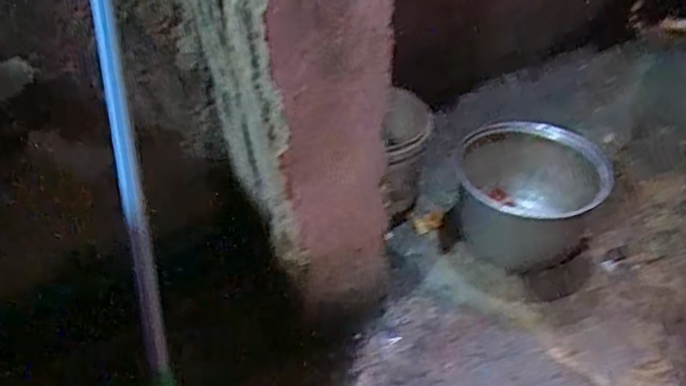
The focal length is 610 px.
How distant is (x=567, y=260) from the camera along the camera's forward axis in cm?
103.4

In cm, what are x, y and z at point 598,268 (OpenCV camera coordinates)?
(43.2, 12.8, 102.8)

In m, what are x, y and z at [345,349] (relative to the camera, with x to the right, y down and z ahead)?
(0.004, 0.219, 0.854)

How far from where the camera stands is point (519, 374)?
2.814 ft

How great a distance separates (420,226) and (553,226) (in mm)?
230

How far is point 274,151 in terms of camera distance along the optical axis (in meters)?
0.645

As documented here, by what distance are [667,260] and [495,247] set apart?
29.0 centimetres

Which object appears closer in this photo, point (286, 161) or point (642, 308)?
point (286, 161)

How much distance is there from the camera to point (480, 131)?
1.089 meters

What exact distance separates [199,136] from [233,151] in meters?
0.088

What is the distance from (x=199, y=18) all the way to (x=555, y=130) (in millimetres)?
639

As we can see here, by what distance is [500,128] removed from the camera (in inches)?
43.05

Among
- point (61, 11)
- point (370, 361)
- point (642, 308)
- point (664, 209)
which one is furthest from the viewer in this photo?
point (664, 209)

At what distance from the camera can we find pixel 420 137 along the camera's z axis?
101.0 centimetres

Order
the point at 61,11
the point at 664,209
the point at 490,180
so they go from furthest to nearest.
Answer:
the point at 490,180, the point at 664,209, the point at 61,11

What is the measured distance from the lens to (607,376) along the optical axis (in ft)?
2.852

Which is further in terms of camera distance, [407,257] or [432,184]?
[432,184]

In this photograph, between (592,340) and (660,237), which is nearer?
(592,340)

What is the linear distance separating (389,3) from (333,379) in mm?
515

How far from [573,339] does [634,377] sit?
9.4 cm

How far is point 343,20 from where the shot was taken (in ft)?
1.961

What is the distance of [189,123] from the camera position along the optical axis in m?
0.891

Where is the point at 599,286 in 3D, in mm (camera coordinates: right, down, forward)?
(423, 155, 1003)
